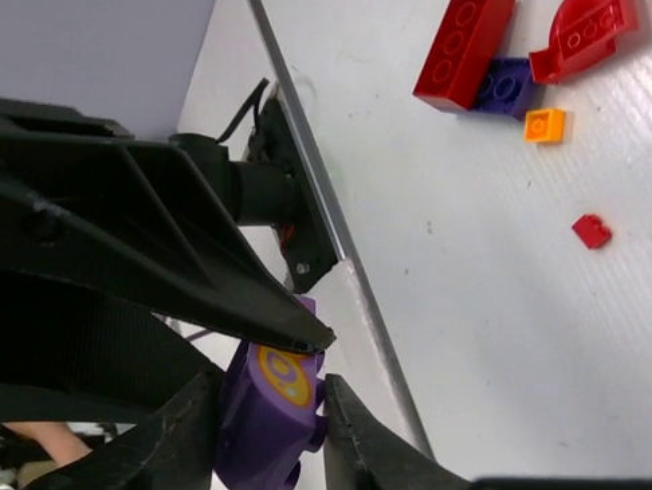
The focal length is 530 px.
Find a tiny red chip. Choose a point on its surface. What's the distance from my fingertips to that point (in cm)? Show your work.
Where the fingertips would meet: pixel (270, 382), depth ≈ 14.9 cm
Tiny red chip: pixel (589, 231), depth ≈ 26.5 cm
Forward = object depth - fingertip depth = 26.5 - 14.9 = 11.6 cm
Right of the fingertips ≈ 15.7 cm
Down from the fingertips ≈ -6.1 cm
Straight-line distance = √(forward² + right² + down²) = √(11.6² + 15.7² + (-6.1)²) = 20.5 cm
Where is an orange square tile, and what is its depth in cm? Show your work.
Pixel: (545, 124)
Edges: (524, 124), (564, 127)
Apparent size = √((564 - 524)² + (127 - 124)²) = 40 px
Real size ≈ 2.0 cm
Depth = focal length · real size / apparent size = 530 · 2.0 / 40 = 26.5 cm
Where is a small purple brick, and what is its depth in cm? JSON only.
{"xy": [505, 85], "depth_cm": 29.5}
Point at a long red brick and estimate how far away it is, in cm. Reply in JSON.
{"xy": [463, 51], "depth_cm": 29.7}
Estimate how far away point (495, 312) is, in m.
0.329
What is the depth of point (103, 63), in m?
0.679
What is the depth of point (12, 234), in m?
0.108
